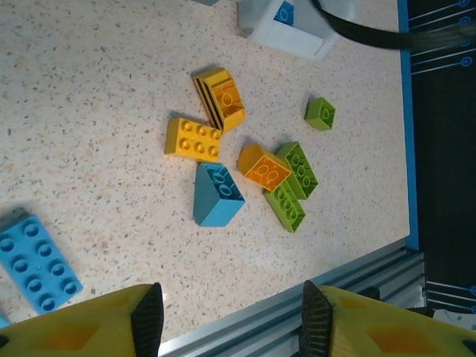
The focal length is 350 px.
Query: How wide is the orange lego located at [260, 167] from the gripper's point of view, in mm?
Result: Approximately 34 millimetres.
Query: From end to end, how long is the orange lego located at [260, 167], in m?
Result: I'd guess 0.056 metres.
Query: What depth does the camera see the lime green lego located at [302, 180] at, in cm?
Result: 40.8 centimetres from the camera.
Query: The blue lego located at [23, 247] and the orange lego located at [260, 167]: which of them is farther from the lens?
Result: The orange lego is further away.
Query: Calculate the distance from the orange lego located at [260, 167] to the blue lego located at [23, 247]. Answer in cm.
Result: I'd say 22.2 centimetres.
